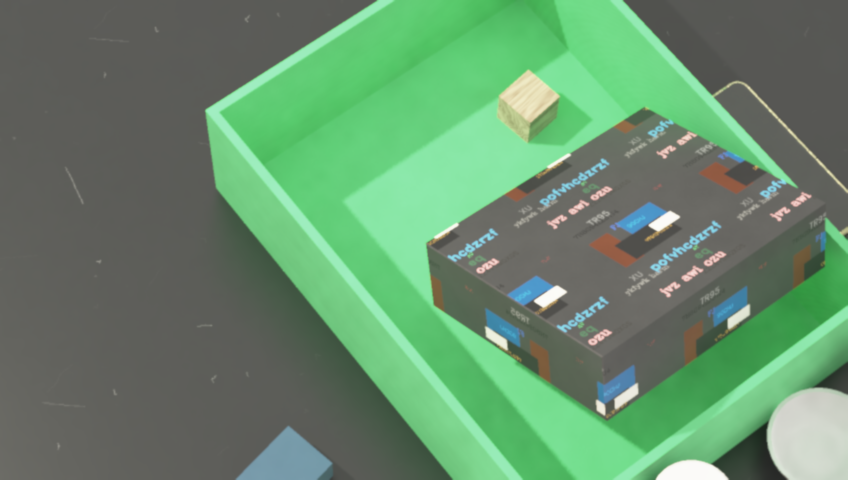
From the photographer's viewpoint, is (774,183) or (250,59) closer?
(774,183)

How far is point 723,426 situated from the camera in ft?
5.028

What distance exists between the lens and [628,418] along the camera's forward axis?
63.53 inches

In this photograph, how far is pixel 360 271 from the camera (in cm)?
166.2

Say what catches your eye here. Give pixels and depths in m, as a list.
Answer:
- box (626, 259): 1.498 m

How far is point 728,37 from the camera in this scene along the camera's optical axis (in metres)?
1.763

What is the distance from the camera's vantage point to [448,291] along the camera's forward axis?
154.1cm

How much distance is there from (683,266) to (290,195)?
0.347m

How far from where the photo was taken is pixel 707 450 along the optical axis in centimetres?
155.9

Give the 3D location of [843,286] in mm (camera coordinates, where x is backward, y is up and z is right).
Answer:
(-1581, -33, 300)

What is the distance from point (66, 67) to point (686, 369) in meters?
0.540

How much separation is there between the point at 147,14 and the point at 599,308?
50.5 centimetres

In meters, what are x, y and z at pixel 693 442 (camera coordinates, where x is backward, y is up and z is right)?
(-1.509, -0.138, 0.184)

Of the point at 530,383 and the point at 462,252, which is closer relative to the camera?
the point at 462,252

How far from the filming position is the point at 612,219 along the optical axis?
1.534 m

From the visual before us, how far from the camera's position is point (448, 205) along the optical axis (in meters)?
1.688

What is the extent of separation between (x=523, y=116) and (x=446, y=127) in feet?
0.220

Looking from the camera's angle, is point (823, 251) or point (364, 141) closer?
point (823, 251)
